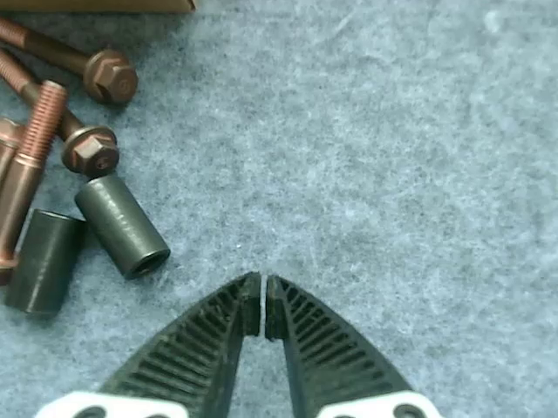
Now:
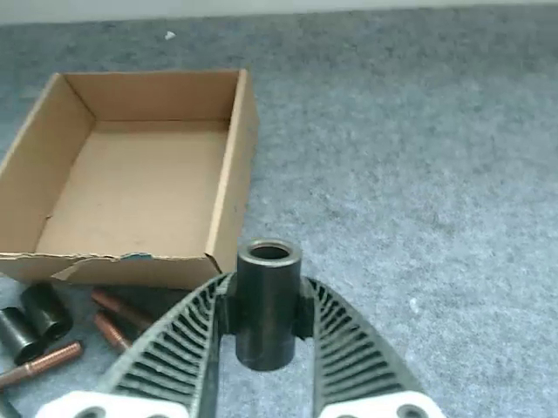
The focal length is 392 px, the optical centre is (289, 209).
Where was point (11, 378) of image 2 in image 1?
out of view
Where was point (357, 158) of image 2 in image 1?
out of view
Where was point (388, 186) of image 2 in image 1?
out of view
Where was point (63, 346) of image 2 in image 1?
out of view
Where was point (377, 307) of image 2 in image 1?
[432, 31]
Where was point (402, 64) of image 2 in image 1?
out of view
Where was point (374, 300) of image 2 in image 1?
[427, 20]
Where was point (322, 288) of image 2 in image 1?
on the gripper
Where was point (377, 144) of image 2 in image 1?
out of view
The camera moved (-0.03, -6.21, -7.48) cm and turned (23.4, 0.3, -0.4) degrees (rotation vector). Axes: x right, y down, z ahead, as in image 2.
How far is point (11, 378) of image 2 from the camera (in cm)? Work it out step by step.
Match in image 1: out of view, so can't triangulate
Depth by eye ≈ 22.7 cm
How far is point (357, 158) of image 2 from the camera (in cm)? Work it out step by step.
Match in image 1: out of view, so can't triangulate
Depth by eye ≈ 30.1 cm
